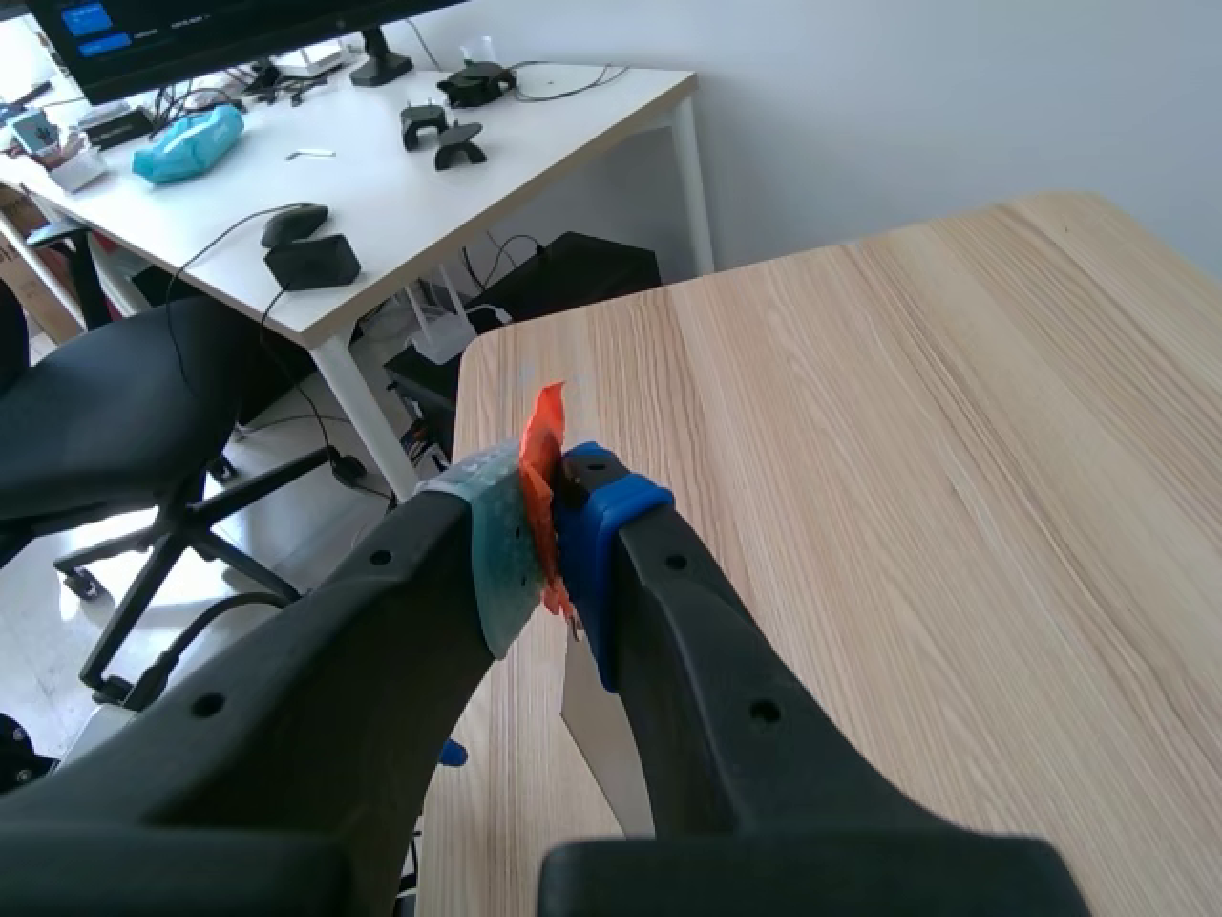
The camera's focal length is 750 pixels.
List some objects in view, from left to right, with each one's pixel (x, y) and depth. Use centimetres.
black office chair: [109, 423]; 119.4 cm
black box: [136, 123]; 151.5 cm
blue plastic pouch: [195, 144]; 125.3 cm
black computer mouse: [296, 224]; 95.2 cm
black box: [325, 262]; 82.7 cm
white desk: [340, 149]; 119.5 cm
black plastic bracket: [415, 119]; 111.4 cm
black plastic bracket: [455, 144]; 101.9 cm

